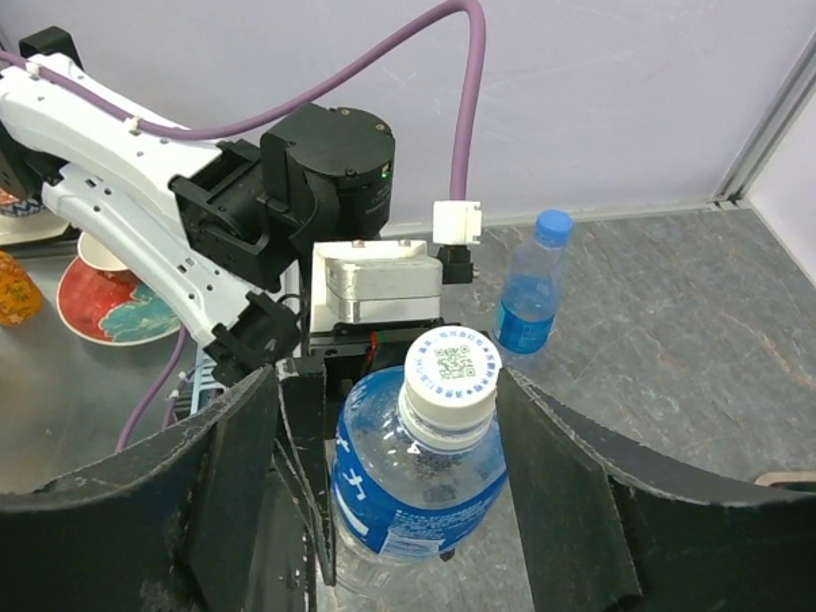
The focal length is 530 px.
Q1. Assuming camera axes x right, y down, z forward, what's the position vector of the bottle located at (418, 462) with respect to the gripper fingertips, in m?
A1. (0.010, 0.029, 0.026)

